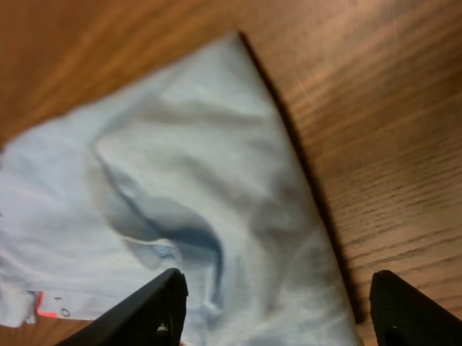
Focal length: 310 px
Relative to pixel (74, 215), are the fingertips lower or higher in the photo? lower
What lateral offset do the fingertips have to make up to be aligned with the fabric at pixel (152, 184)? left by 0.071 meters
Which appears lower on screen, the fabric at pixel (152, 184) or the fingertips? the fingertips
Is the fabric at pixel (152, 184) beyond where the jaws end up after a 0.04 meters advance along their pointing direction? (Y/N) Y
